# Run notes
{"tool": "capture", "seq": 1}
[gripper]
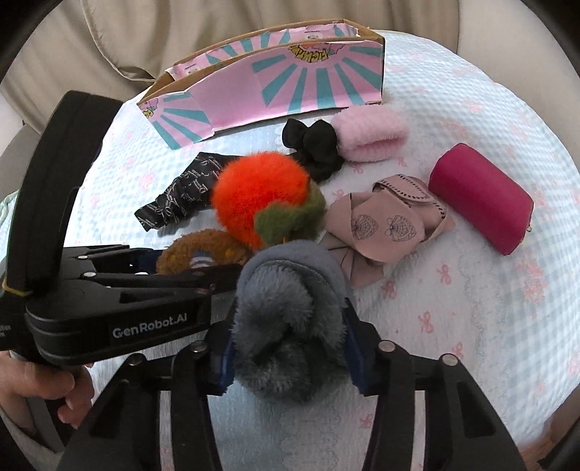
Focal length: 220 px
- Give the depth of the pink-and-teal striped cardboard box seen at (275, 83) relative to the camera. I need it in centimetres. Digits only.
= 18.3
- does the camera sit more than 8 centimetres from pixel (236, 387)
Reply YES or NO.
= YES
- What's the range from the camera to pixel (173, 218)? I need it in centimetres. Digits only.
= 17.9
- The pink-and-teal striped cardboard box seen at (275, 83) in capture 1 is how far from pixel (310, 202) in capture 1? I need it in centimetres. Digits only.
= 14.9
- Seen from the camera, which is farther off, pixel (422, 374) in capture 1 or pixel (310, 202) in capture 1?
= pixel (310, 202) in capture 1
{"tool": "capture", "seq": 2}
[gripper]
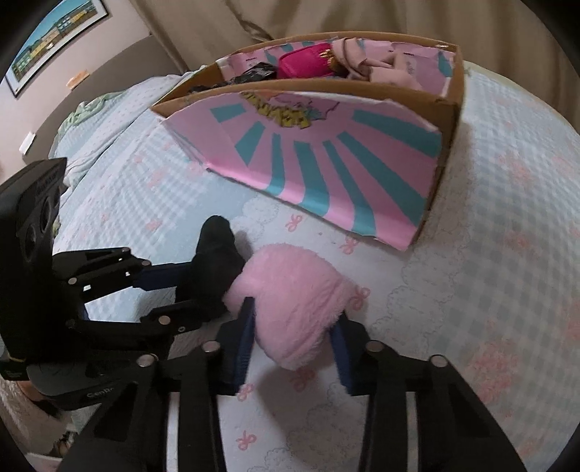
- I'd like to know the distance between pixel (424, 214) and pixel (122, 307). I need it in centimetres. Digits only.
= 24.9
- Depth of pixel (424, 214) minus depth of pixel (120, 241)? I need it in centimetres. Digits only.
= -12.9
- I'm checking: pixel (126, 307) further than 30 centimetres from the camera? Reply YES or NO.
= NO
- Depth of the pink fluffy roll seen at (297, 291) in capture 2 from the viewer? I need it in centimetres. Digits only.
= 10.0
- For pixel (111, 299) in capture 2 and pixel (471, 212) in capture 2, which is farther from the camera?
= pixel (111, 299) in capture 2
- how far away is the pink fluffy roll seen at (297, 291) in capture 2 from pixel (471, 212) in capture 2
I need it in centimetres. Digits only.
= 13.0
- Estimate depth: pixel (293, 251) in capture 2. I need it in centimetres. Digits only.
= 11.2
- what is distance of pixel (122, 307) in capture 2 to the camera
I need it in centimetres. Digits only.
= 16.5
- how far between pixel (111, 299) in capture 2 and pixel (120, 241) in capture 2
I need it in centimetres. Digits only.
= 8.1
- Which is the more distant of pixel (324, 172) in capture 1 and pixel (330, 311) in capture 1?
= pixel (324, 172) in capture 1
